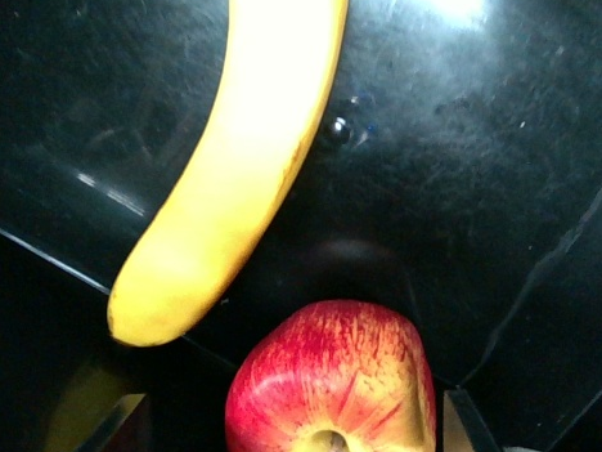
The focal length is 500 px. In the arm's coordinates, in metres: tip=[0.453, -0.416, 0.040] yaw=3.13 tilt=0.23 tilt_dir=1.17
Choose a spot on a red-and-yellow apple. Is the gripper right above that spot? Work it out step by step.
Red-and-yellow apple: at (335, 429)
Going straight down, the gripper lands at: (300, 404)
Gap right in the image ≈ 0.013 m
Gap up in the image ≈ 0.005 m (as if seen from straight overhead; perspective puts the point's pixel below the landing spot)
Image right, in the arm's axes = (cos(yaw), sin(yaw)) = (cos(3.13), sin(3.13)) = (-1.000, 0.012)
Image up, in the arm's axes = (-sin(yaw), cos(yaw)) = (-0.012, -1.000)
Move = gap right × image right + gap up × image up = 0.013 × (-1.000, 0.012) + 0.005 × (-0.012, -1.000) = (-0.013, -0.005) m
Target = tip + move = (0.453, -0.416) + (-0.013, -0.005) = (0.440, -0.421) m
Distance to move = √((-0.013)² + (-0.005)²) = 0.014 m
Lined up (within 0.02 m)? 0.014 < 0.02, so yes
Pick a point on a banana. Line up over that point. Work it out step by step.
Banana: at (259, 108)
Going straight down, the gripper lands at: (300, 404)
Gap right in the image ≈ -0.009 m
Gap up in the image ≈ 0.095 m
Image right, in the arm's axes = (cos(yaw), sin(yaw)) = (cos(3.13), sin(3.13)) = (-1.000, 0.012)
Image up, in the arm's axes = (-sin(yaw), cos(yaw)) = (-0.012, -1.000)
Move = gap right × image right + gap up × image up = -0.009 × (-1.000, 0.012) + 0.095 × (-0.012, -1.000) = (0.008, -0.095) m
Target = tip + move = (0.453, -0.416) + (0.008, -0.095) = (0.461, -0.511) m
Distance to move = √(0.008² + (-0.095)²) = 0.095 m
Lined up before the move (within 0.02 m)? 0.095 ≥ 0.02, so no
